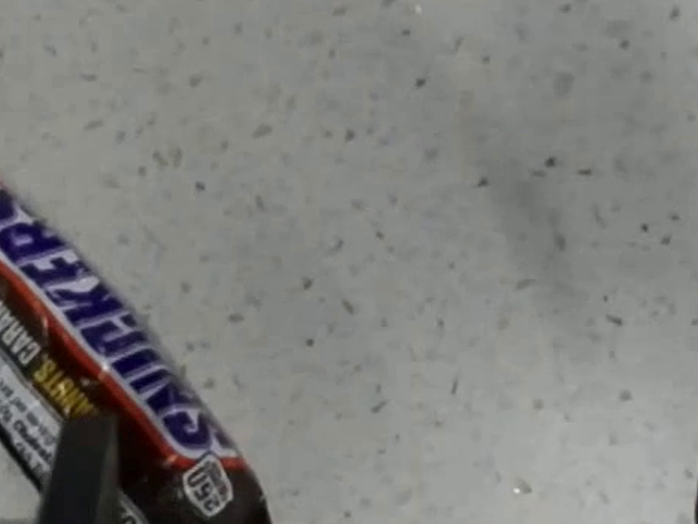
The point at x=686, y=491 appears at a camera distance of 21.8 cm.
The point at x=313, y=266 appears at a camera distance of 22.0 cm.
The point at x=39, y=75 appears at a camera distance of 22.1 cm.
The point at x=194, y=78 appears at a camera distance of 21.5 cm.
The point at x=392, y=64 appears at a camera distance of 20.8 cm.
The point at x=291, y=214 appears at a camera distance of 21.8 cm.
